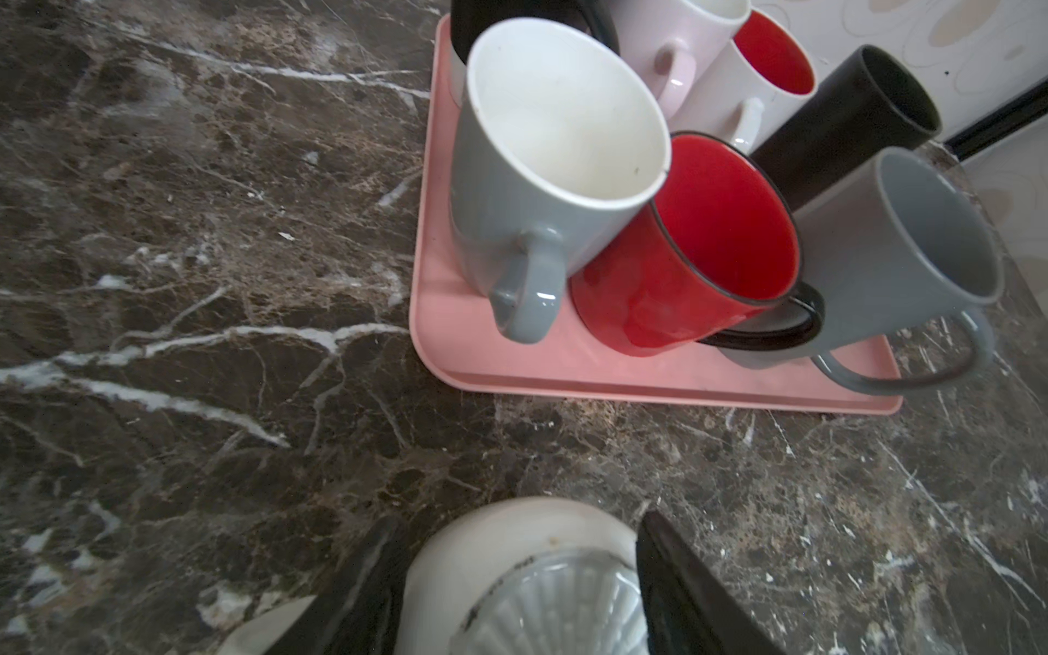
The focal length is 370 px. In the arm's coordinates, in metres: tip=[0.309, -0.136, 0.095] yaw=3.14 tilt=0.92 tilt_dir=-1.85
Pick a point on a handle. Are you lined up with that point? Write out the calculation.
Handle: at (525, 296)
Spot straight below the gripper: (519, 534)
Error right in the image ~ 0.001 m
Error up in the image ~ 0.063 m
Image right, in the arm's axes = (cos(yaw), sin(yaw)) = (cos(3.14), sin(3.14)) = (-1.000, 0.002)
Image up, in the arm's axes = (-sin(yaw), cos(yaw)) = (-0.002, -1.000)
Move = error right * image right + error up * image up = 0.001 * (-1.000, 0.002) + 0.063 * (-0.002, -1.000) = (-0.001, -0.063) m
New position = tip + move = (0.309, -0.136) + (-0.001, -0.063) = (0.308, -0.199) m
Distance to move = sqrt((-0.001)**2 + (-0.063)**2) = 0.063 m
Lined up (within 0.02 m)? 0.063 >= 0.02, so no
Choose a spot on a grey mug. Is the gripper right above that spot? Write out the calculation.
Grey mug: at (897, 239)
Spot straight below the gripper: (519, 534)
Error right in the image ~ 0.161 m
Error up in the image ~ 0.102 m
Image right, in the arm's axes = (cos(yaw), sin(yaw)) = (cos(3.14), sin(3.14)) = (-1.000, 0.002)
Image up, in the arm's axes = (-sin(yaw), cos(yaw)) = (-0.002, -1.000)
Move = error right * image right + error up * image up = 0.161 * (-1.000, 0.002) + 0.102 * (-0.002, -1.000) = (-0.161, -0.102) m
New position = tip + move = (0.309, -0.136) + (-0.161, -0.102) = (0.148, -0.238) m
Distance to move = sqrt((-0.161)**2 + (-0.102)**2) = 0.191 m
Lined up (within 0.02 m)? 0.191 >= 0.02, so no
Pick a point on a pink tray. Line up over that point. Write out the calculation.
Pink tray: at (569, 364)
Spot straight below the gripper: (519, 534)
Error right in the image ~ 0.060 m
Error up in the image ~ 0.074 m
Image right, in the arm's axes = (cos(yaw), sin(yaw)) = (cos(3.14), sin(3.14)) = (-1.000, 0.002)
Image up, in the arm's axes = (-sin(yaw), cos(yaw)) = (-0.002, -1.000)
Move = error right * image right + error up * image up = 0.060 * (-1.000, 0.002) + 0.074 * (-0.002, -1.000) = (-0.060, -0.074) m
New position = tip + move = (0.309, -0.136) + (-0.060, -0.074) = (0.249, -0.210) m
Distance to move = sqrt((-0.060)**2 + (-0.074)**2) = 0.095 m
Already lined up (within 0.02 m)? 0.095 >= 0.02, so no
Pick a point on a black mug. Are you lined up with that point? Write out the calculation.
Black mug: at (871, 110)
Spot straight below the gripper: (519, 534)
Error right in the image ~ 0.258 m
Error up in the image ~ 0.238 m
Image right, in the arm's axes = (cos(yaw), sin(yaw)) = (cos(3.14), sin(3.14)) = (-1.000, 0.002)
Image up, in the arm's axes = (-sin(yaw), cos(yaw)) = (-0.002, -1.000)
Move = error right * image right + error up * image up = 0.258 * (-1.000, 0.002) + 0.238 * (-0.002, -1.000) = (-0.258, -0.237) m
New position = tip + move = (0.309, -0.136) + (-0.258, -0.237) = (0.051, -0.373) m
Distance to move = sqrt((-0.258)**2 + (-0.237)**2) = 0.350 m
Lined up (within 0.02 m)? 0.350 >= 0.02, so no
